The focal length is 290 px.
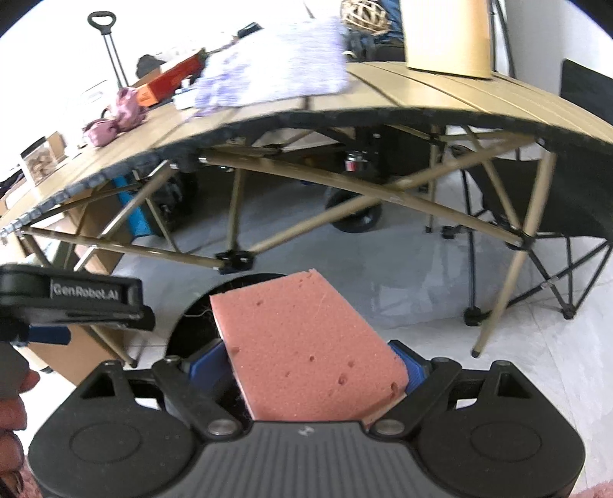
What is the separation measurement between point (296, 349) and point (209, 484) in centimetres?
8.0

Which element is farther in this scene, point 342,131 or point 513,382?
point 342,131

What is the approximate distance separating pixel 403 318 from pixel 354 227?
332mm

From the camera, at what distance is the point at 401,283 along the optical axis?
0.695m

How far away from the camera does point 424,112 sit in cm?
14.6

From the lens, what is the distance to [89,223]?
0.801 meters

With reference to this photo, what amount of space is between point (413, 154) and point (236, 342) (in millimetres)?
917

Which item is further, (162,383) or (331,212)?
(331,212)

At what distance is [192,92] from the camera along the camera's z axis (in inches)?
11.52

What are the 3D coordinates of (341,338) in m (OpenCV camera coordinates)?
(0.015, 0.027, 0.122)

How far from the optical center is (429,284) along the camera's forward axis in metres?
0.677

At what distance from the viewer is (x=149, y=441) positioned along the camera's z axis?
0.151ft

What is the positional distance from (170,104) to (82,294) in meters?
0.601

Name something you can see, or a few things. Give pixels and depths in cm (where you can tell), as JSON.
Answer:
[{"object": "pink sponge", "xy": [302, 344], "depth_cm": 11.9}, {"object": "folding chair", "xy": [555, 214]}]

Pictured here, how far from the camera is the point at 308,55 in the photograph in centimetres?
18.9

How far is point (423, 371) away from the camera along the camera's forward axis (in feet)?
0.318

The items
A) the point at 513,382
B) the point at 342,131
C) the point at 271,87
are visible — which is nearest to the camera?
the point at 513,382

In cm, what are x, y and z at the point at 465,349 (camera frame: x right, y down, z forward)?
(33.9, 15.8, 53.5)
